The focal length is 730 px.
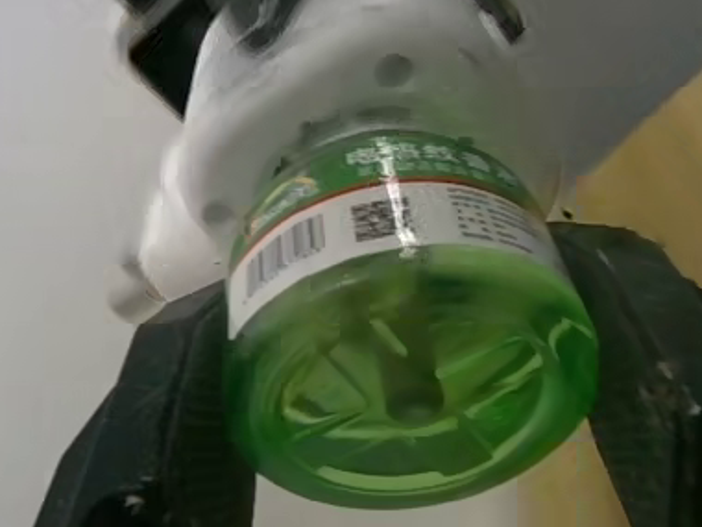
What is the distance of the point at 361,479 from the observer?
0.297 feet

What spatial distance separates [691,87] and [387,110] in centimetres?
56.4

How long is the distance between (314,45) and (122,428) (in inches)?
2.22

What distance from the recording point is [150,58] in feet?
0.583

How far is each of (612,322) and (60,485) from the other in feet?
0.182

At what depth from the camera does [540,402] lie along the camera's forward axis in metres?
0.082

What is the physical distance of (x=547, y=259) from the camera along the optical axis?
0.254 ft

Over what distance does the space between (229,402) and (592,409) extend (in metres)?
0.041

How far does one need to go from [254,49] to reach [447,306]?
52 mm

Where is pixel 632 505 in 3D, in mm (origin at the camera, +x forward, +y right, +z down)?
(76, 29, 25)

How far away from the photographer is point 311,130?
0.101 meters

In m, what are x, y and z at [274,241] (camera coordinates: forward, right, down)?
(0.079, -0.008, -0.002)

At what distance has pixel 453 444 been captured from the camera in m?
0.088

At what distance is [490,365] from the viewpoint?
3.15 inches

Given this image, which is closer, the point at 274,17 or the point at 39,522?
the point at 39,522

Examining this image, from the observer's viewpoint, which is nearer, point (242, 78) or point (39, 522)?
point (39, 522)

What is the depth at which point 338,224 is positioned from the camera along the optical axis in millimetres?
76

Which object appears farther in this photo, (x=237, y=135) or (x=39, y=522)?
(x=237, y=135)

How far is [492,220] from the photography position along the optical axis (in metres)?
0.077

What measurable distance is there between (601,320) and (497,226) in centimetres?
1.5

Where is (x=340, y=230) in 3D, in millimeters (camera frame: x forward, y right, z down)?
(75, -1, -3)
